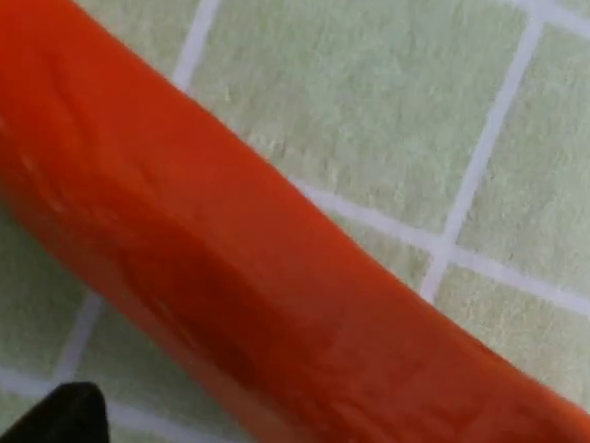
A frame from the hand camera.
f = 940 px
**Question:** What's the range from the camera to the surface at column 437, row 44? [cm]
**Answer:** 17.0 cm

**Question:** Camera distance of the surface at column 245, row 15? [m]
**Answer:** 0.162 m

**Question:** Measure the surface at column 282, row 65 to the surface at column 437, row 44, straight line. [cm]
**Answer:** 2.9 cm

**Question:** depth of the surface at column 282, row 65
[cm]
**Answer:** 16.5 cm

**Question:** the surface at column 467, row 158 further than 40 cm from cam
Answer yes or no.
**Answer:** No

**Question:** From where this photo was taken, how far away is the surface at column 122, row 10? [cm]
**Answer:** 15.8 cm

